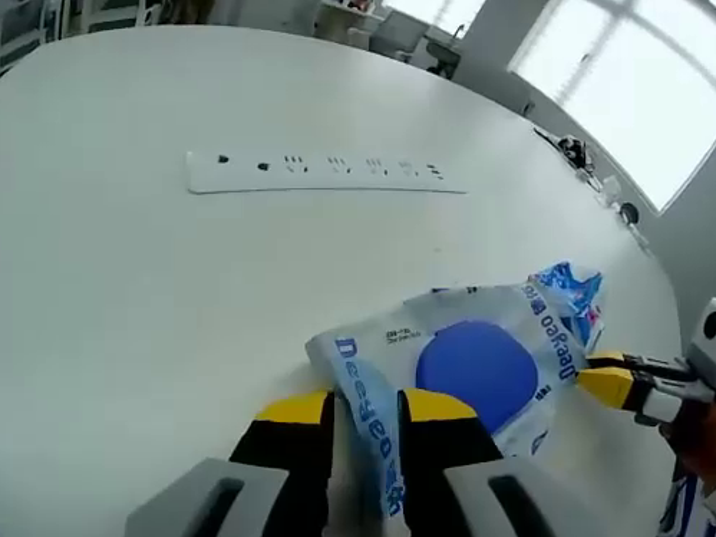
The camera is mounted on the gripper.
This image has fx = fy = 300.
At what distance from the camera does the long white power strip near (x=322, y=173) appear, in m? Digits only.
0.248
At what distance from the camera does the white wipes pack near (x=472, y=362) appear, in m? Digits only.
0.170
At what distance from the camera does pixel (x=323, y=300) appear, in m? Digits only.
0.175
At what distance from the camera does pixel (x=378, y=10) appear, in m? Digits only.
3.075
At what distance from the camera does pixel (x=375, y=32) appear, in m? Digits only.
2.212
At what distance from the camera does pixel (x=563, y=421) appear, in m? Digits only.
0.182
